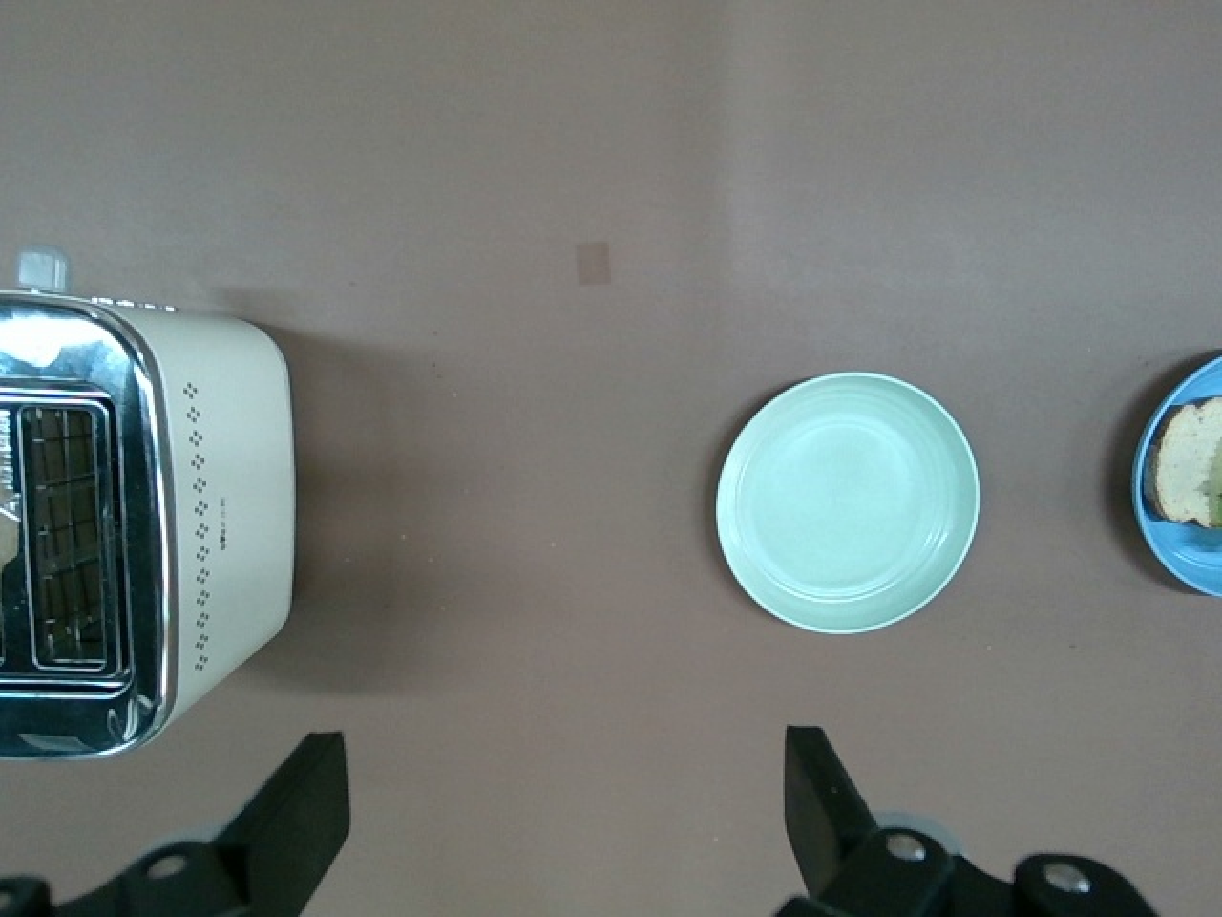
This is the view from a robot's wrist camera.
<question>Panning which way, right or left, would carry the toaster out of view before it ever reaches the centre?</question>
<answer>right</answer>
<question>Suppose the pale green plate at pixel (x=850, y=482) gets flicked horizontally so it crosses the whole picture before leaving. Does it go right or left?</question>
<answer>left</answer>
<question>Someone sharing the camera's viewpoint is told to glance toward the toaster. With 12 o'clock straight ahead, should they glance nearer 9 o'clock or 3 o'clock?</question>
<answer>9 o'clock</answer>
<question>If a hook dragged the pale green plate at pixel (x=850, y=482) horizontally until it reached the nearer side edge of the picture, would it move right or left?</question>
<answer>right</answer>
